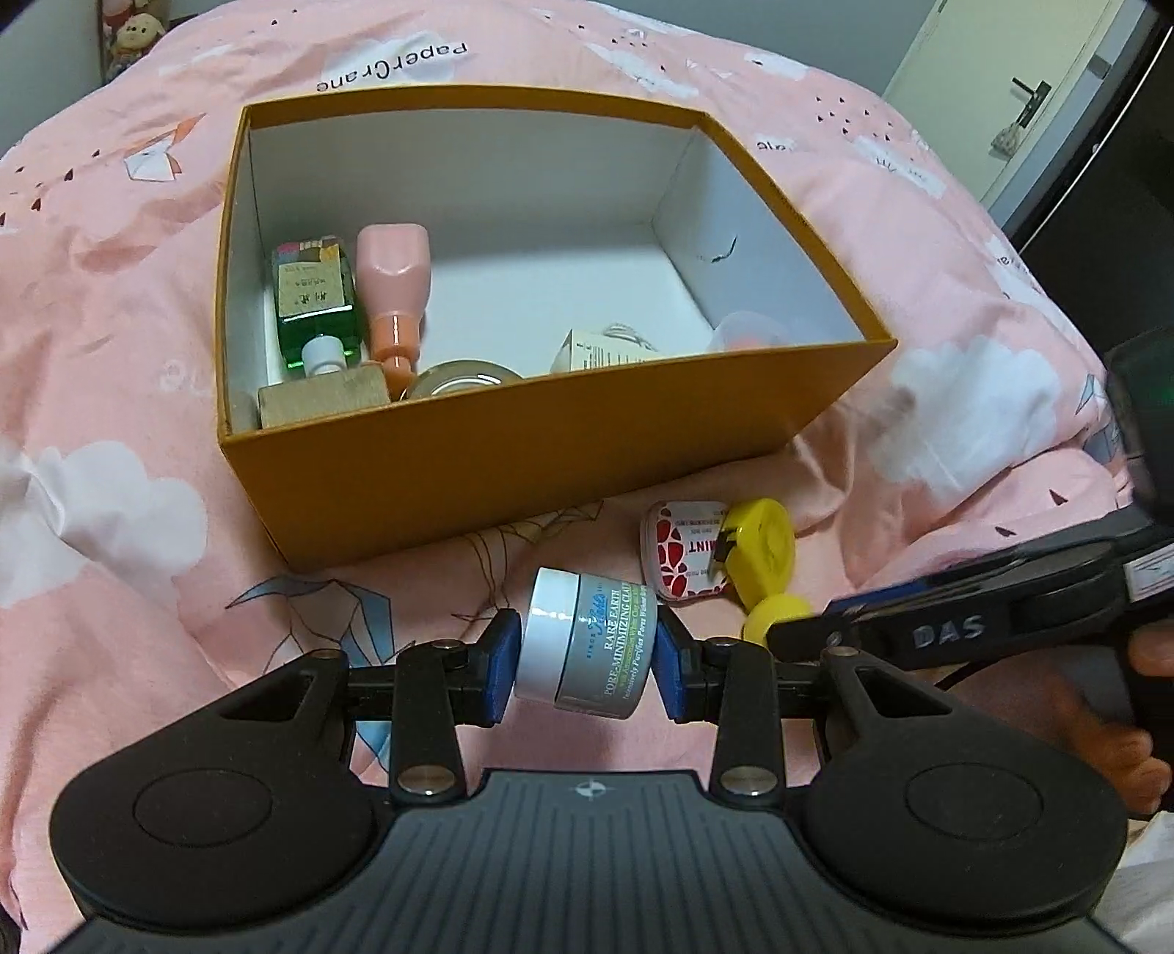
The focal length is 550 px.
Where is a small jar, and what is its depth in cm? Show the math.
Pixel: (588, 634)
Endpoints: (575, 710), (600, 577)
Size in pixels = sqrt((600 - 575)**2 + (710 - 577)**2) = 135 px
True size ~ 3.5 cm
Depth = focal length * true size / size in pixels = 550 * 3.5 / 135 = 14.3 cm
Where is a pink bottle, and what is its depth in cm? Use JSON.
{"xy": [393, 263], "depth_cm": 25.9}
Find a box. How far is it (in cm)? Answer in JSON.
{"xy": [564, 210], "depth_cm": 35.9}
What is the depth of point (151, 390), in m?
0.19
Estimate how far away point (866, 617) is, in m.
0.16
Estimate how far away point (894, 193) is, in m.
0.36
